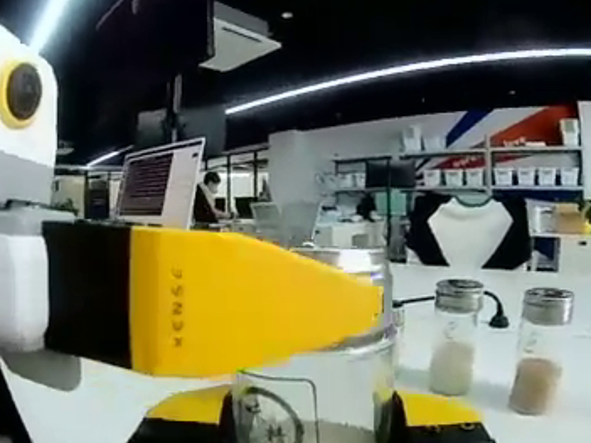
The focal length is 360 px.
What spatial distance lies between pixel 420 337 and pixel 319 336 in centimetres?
50.8

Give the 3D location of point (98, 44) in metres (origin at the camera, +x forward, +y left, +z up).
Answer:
(0.906, 0.634, 0.566)

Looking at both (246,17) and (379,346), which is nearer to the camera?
(379,346)

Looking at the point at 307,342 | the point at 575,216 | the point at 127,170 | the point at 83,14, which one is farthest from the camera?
the point at 83,14

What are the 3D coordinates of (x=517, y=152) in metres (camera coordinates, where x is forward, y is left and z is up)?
(4.146, -3.050, 0.980)

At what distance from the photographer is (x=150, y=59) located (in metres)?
0.72

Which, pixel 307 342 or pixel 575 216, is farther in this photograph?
pixel 575 216

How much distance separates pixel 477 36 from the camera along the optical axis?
3.07m

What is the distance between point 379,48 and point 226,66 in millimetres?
1723

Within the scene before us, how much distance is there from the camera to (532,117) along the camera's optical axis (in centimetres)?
403.6

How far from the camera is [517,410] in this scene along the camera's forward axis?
0.870 feet

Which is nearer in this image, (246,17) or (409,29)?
(246,17)

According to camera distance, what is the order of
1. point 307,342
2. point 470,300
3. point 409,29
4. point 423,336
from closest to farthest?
point 307,342 → point 470,300 → point 423,336 → point 409,29

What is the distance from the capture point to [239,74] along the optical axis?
4.29 meters

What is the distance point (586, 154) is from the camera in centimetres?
346.6

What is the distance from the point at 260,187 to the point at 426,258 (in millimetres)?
4791

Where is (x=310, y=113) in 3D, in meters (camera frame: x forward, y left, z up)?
(5.558, -0.234, 1.745)

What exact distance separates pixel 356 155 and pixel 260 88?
1.91m

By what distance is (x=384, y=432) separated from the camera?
3.36 inches

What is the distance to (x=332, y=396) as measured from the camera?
78mm

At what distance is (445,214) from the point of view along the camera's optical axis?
124.8 centimetres

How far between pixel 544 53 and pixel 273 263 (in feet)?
13.21

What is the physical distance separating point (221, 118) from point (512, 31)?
3127 millimetres
